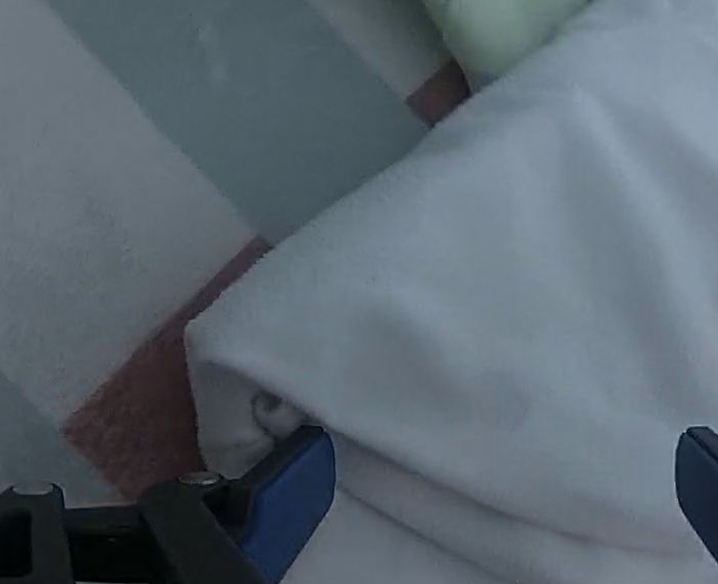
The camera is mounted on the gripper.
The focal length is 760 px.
**What's the depth to the surface at [259, 216]? Round it. Answer in a sentence.**
The depth at the surface at [259, 216] is 19 cm.

**What's the depth to the surface at [172, 566]? Round it. Answer in a sentence.**
The depth at the surface at [172, 566] is 8 cm.

**What's the depth to the surface at [204, 277]? Round it. Answer in a sentence.**
The depth at the surface at [204, 277] is 18 cm.

**What's the depth to the surface at [534, 3]? Round it. Answer in a sentence.**
The depth at the surface at [534, 3] is 22 cm.

**What's the depth to the surface at [66, 433]? Round it. Answer in a sentence.**
The depth at the surface at [66, 433] is 16 cm.

**What's the depth to the surface at [311, 288]? Round it. Answer in a sentence.**
The depth at the surface at [311, 288] is 15 cm.

